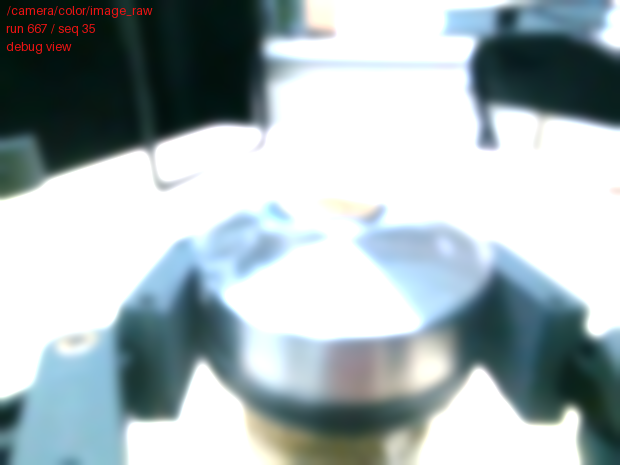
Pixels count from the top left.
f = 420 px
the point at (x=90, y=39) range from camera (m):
1.35
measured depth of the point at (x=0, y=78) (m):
1.11
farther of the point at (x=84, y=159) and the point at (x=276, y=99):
point at (x=276, y=99)
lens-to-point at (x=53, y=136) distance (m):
1.28
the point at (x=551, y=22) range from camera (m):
1.61
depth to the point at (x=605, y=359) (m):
0.06
